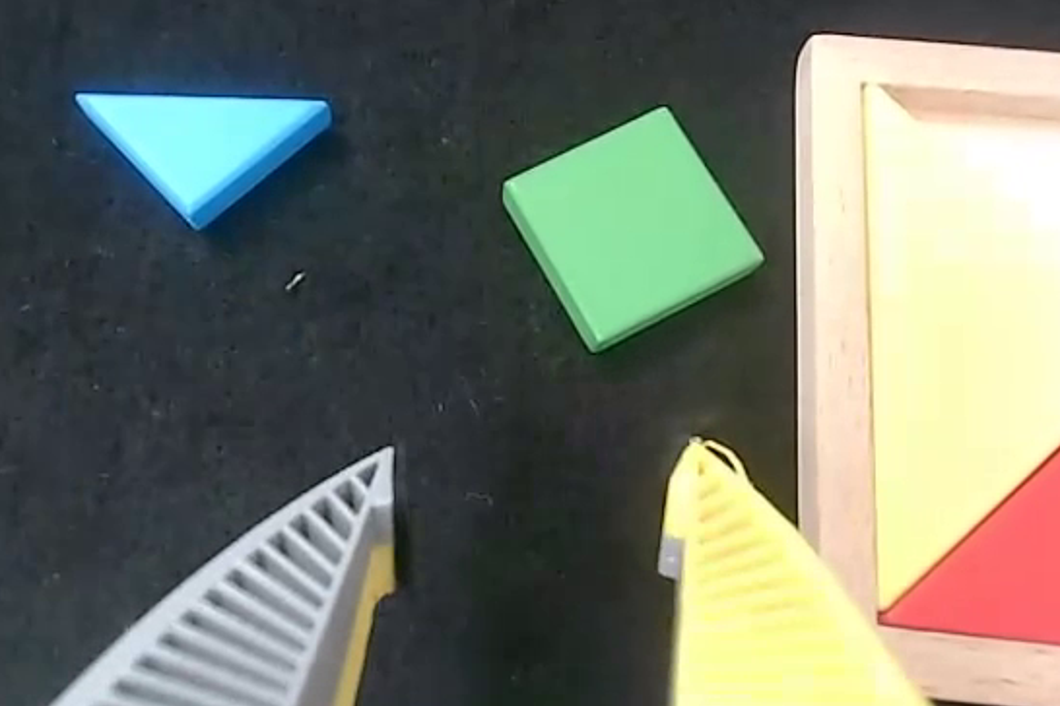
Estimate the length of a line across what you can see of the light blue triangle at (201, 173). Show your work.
Real size ≈ 2.5 cm
Edge pixels: (200, 227), (204, 98)
Size in pixels = √((204 - 200)² + (227 - 98)²) = 129 px
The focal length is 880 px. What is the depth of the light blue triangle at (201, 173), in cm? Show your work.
Distance from the camera = focal length × real size / size in pixels = 880 × 2.5 / 129 = 17.1 cm
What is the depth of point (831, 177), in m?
0.17
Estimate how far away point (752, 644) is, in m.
0.09
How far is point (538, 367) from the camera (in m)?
0.16
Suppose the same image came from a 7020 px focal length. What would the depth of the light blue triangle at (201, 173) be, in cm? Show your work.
Distance from the camera = focal length × real size / size in pixels = 7020 × 2.5 / 129 = 136.0 cm
